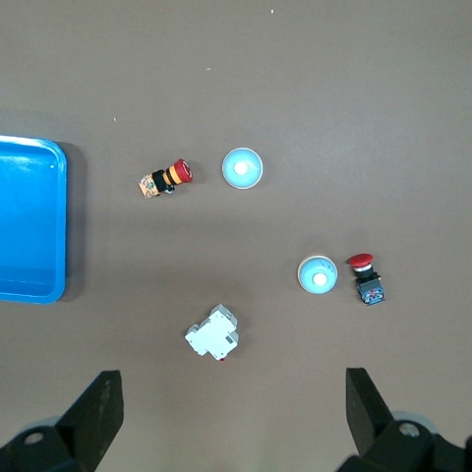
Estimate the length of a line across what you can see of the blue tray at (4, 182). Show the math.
True size ≈ 25.8 cm
Opposite edges: (1, 299), (4, 136)
Apparent size = √((4 − 1)² + (299 − 136)²) = 163 px
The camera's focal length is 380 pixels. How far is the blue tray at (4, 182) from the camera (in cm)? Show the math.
Depth = focal length × true size ÷ apparent size = 380 × 25.8 ÷ 163 = 60.1 cm
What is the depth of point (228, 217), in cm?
62.0
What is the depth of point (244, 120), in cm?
59.6
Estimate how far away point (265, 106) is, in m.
0.593
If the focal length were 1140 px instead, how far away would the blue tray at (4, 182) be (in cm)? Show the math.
Depth = focal length × true size ÷ apparent size = 1140 × 25.8 ÷ 163 = 180.4 cm
